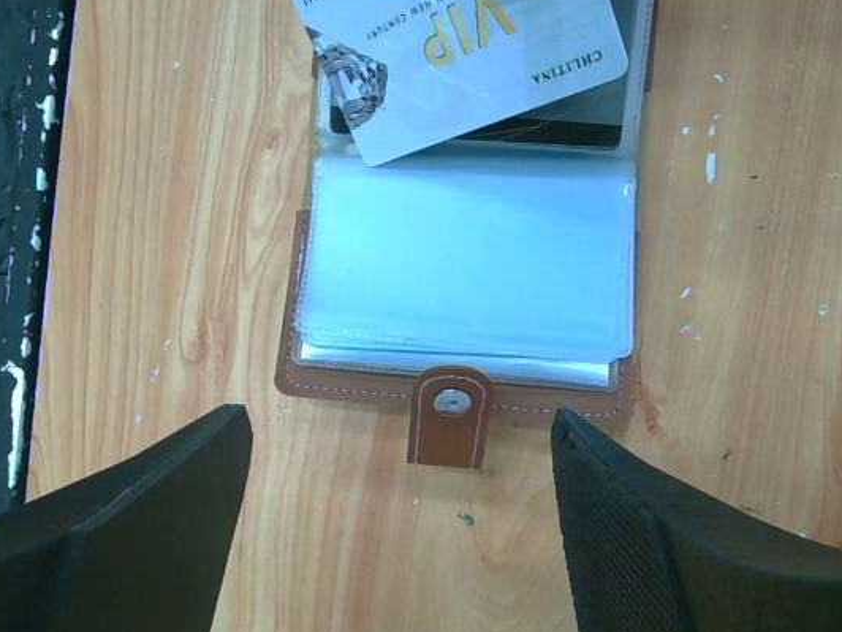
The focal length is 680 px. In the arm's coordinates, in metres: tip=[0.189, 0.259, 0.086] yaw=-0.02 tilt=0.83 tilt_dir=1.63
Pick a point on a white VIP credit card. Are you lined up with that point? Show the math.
White VIP credit card: at (466, 37)
Going straight down, the gripper lands at: (407, 404)
Error right in the picture ≈ 0.014 m
Error up in the picture ≈ 0.091 m
Picture right, in the arm's axes = (cos(yaw), sin(yaw)) = (cos(-0.02), sin(-0.02)) = (1.000, -0.020)
Picture up, in the arm's axes = (-sin(yaw), cos(yaw)) = (0.020, 1.000)
Move = error right * picture right + error up * picture up = 0.014 * (1.000, -0.020) + 0.091 * (0.020, 1.000) = (0.016, 0.091) m
New position = tip + move = (0.189, 0.259) + (0.016, 0.091) = (0.205, 0.350) m
Distance to move = sqrt(0.016^2 + 0.091^2) = 0.092 m
Lined up (within 0.02 m)? 0.092 >= 0.02, so no
